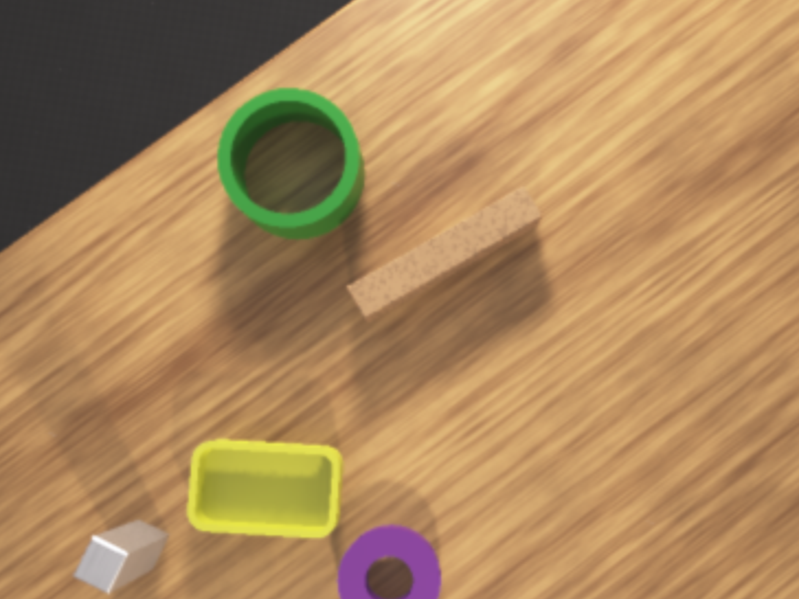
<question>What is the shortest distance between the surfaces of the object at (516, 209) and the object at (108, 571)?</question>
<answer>0.197 metres</answer>
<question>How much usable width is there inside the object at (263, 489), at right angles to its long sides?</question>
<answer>0.050 metres</answer>
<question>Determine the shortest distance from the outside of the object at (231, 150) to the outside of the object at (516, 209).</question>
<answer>0.045 metres</answer>
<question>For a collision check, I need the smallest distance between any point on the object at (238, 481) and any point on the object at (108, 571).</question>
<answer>0.023 metres</answer>
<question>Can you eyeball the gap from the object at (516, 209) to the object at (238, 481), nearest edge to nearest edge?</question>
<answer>0.089 metres</answer>
